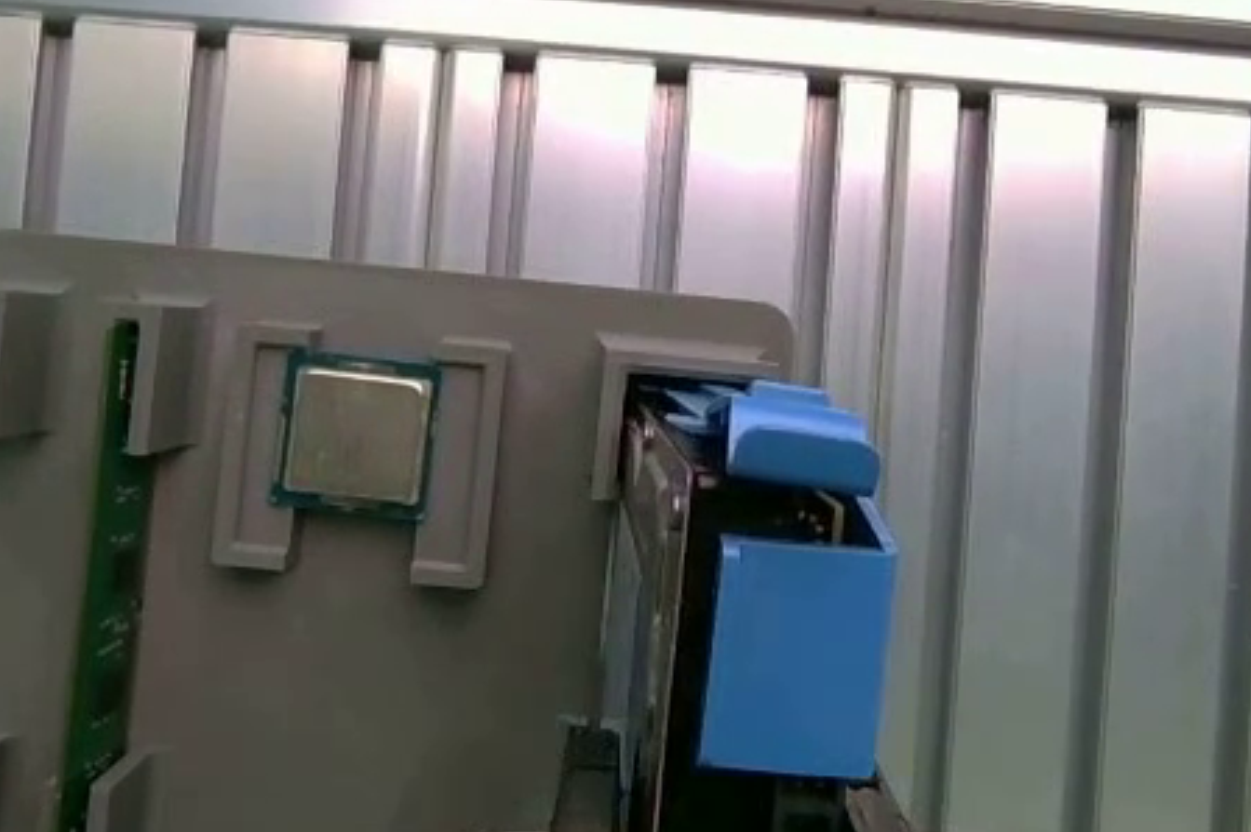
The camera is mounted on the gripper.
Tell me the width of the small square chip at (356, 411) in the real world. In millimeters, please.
34
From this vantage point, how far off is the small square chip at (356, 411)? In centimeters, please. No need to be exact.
26
